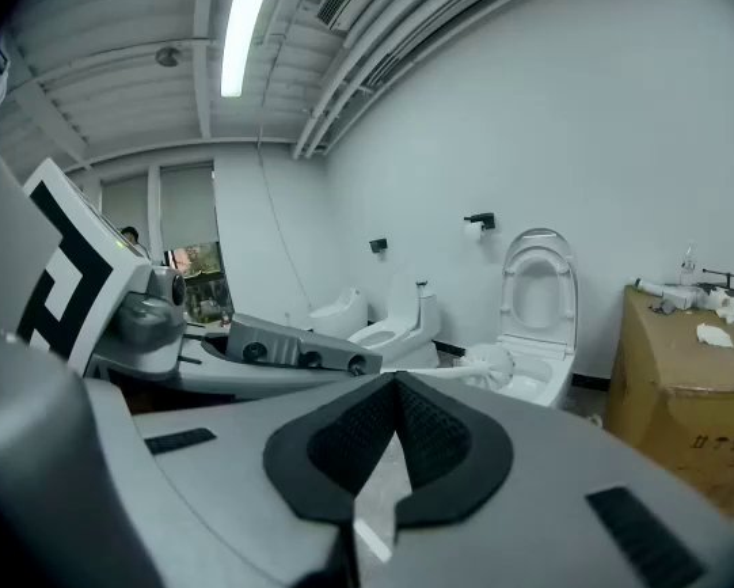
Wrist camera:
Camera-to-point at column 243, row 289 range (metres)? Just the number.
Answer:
2.47
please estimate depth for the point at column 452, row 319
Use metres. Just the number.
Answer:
1.59
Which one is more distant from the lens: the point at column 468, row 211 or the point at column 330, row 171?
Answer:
point at column 330, row 171
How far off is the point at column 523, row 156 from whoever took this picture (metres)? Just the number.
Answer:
0.79
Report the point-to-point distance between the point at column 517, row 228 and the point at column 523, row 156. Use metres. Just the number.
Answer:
0.43
